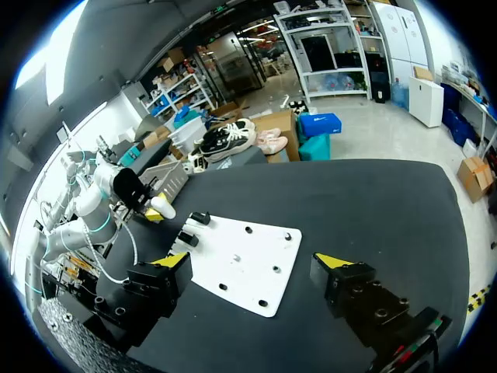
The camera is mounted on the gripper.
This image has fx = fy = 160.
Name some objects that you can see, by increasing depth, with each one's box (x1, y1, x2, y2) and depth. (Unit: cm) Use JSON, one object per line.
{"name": "white plate with holes", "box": [171, 216, 302, 317], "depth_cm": 26.8}
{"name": "gray plastic crate", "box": [140, 161, 188, 203], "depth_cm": 52.9}
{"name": "black sneaker", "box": [200, 124, 256, 162], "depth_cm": 77.5}
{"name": "black sneaker", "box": [203, 118, 255, 144], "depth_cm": 83.2}
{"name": "pink shoe", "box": [257, 137, 288, 155], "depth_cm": 88.4}
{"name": "pink shoe", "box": [257, 128, 281, 140], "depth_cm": 97.5}
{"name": "blue box", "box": [301, 113, 342, 137], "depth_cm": 110.7}
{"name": "blue box", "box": [299, 134, 331, 161], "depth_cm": 112.5}
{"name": "cardboard box", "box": [252, 110, 300, 162], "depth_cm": 113.0}
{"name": "white plastic bin", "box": [169, 117, 207, 155], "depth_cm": 164.1}
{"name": "cardboard box", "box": [143, 126, 171, 149], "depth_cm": 202.5}

